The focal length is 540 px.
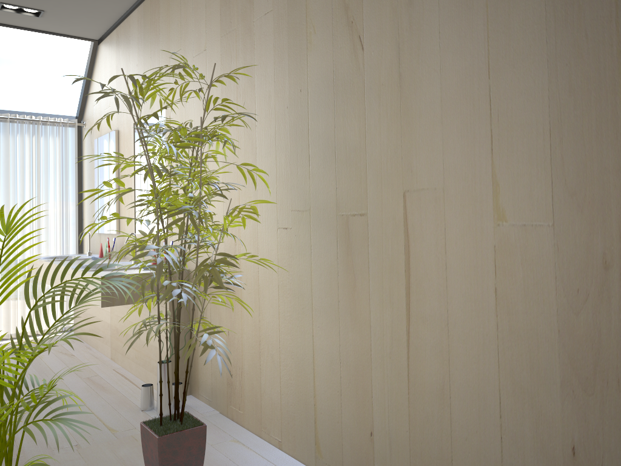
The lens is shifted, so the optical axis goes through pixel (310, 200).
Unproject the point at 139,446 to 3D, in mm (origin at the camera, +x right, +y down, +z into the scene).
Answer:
(-819, 1180, 2575)

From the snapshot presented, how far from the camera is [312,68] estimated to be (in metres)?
2.32

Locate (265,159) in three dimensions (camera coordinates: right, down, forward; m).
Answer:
(-0.22, -0.20, 2.63)

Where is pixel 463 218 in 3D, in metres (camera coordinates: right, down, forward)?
(0.48, 0.05, 1.68)

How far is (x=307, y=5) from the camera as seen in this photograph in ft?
7.71

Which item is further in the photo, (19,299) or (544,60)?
(19,299)

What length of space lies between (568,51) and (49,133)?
4.93 meters

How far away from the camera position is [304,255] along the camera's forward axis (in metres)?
2.36

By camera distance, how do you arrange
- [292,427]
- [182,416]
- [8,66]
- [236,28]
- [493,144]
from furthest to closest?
[8,66]
[236,28]
[292,427]
[182,416]
[493,144]

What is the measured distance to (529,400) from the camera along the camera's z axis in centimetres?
150

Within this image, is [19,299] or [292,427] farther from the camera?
[19,299]

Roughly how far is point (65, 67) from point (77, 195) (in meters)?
10.7

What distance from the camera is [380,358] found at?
6.49ft

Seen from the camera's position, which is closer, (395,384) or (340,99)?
(395,384)

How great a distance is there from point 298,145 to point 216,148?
36cm

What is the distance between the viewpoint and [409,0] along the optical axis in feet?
6.12

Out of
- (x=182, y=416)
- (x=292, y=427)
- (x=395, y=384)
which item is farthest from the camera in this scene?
(x=292, y=427)

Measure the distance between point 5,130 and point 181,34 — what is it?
2.54 m

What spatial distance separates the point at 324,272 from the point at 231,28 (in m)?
1.48

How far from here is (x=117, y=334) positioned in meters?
4.07

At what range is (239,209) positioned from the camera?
7.76ft

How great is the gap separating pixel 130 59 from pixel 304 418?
3.15 m

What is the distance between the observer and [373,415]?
2.01 metres
